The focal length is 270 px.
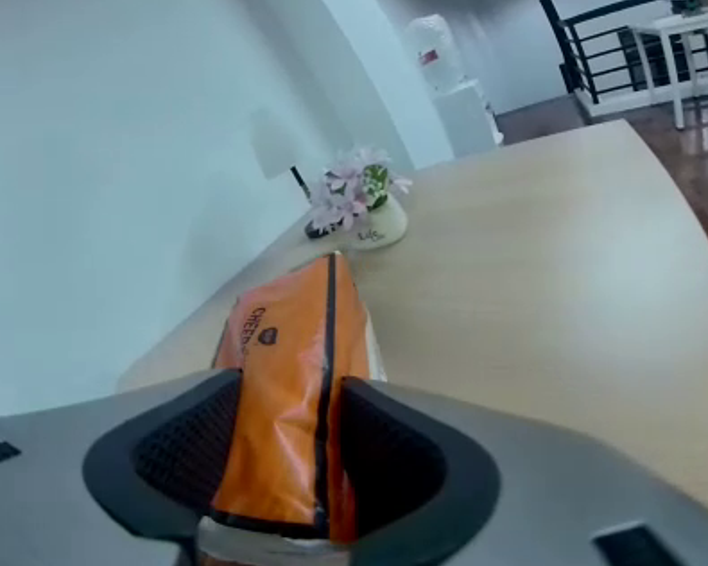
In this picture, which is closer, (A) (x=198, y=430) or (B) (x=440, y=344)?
(A) (x=198, y=430)

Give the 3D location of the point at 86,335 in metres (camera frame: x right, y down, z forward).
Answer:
(-0.695, 0.174, 0.512)

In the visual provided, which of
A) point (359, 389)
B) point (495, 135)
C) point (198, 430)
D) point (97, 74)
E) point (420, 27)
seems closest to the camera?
point (198, 430)

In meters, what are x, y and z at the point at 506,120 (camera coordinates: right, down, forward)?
(1.919, -1.852, 2.788)

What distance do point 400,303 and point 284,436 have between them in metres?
0.31

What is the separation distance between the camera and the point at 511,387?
0.773 feet

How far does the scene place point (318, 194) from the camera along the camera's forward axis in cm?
46.2

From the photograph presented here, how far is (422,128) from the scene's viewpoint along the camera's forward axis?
1.19 metres

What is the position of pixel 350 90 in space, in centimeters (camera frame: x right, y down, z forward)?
(1.4, -80.6, 97.3)

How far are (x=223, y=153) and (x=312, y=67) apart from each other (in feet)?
2.02

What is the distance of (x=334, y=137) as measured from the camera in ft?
3.59

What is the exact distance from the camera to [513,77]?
9.586 feet

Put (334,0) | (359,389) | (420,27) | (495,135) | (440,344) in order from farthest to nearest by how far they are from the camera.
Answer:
(495,135), (420,27), (334,0), (440,344), (359,389)

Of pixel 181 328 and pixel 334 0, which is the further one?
pixel 334 0

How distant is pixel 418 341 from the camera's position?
1.078 ft

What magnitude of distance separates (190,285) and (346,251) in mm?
493

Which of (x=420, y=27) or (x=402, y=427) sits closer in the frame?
(x=402, y=427)

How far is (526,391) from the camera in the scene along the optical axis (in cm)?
22.6

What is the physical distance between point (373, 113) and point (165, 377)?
3.873 ft

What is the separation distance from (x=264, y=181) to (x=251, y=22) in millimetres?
720

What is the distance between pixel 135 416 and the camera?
59mm

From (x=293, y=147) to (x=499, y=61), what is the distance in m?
4.09

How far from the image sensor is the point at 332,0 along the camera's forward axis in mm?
748
